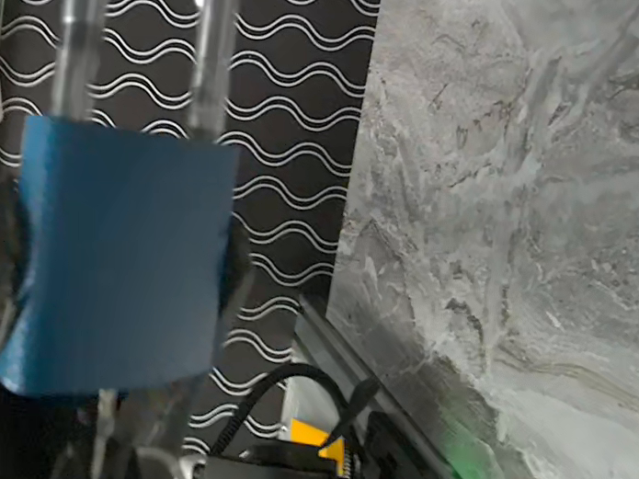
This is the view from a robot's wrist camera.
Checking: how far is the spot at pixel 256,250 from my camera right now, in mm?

About 713 mm.

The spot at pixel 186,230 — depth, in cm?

Approximately 9.4 cm.

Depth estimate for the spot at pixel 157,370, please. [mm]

It's roughly 90 mm from the lens.

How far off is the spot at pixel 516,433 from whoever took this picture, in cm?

About 42.2 cm from the camera.

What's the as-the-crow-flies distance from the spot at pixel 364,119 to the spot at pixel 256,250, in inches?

roughly 7.2 in

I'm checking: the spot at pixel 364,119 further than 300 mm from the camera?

yes

